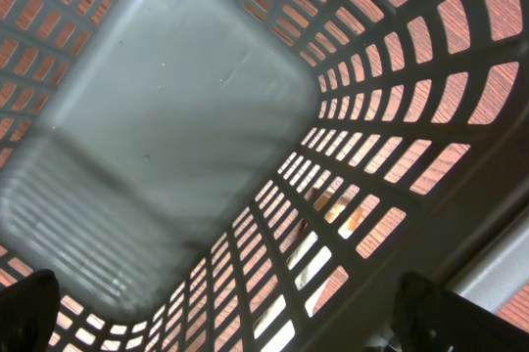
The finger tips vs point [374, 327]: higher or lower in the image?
Higher.
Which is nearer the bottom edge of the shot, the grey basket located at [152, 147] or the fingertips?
The fingertips.
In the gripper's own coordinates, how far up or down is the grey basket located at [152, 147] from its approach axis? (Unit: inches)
2.0 in down.
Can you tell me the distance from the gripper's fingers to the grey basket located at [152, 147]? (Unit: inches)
10.7 in.
